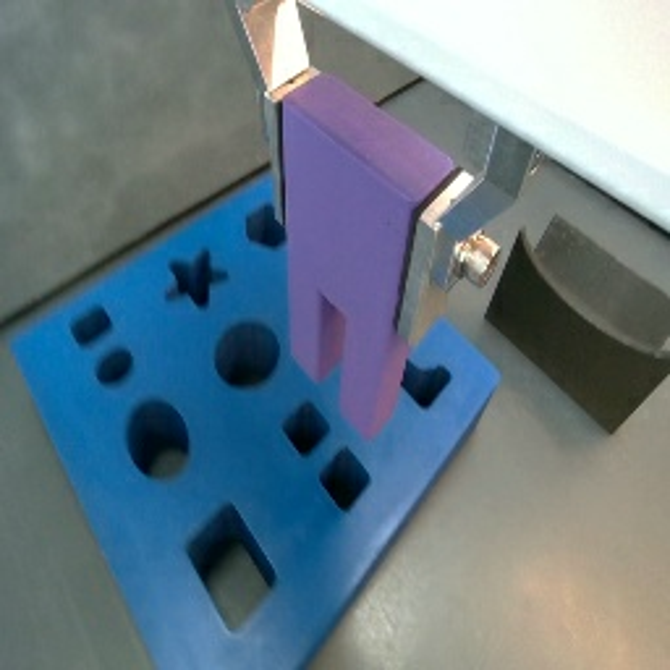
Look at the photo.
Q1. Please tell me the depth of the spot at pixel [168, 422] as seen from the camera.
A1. 10.3 inches or so.

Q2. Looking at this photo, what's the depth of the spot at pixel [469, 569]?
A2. The depth is 10.3 inches.

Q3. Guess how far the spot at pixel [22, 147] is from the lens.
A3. Around 12.8 inches.

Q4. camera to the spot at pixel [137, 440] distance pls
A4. 10.0 inches from the camera.

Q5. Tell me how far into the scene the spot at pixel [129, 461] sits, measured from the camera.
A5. About 9.0 inches.

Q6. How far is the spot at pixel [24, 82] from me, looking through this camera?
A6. Depth: 12.8 inches.

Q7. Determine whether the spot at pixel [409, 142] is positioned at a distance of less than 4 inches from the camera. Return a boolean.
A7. false

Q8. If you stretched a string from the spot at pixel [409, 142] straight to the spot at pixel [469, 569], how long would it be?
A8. Roughly 8.6 inches.

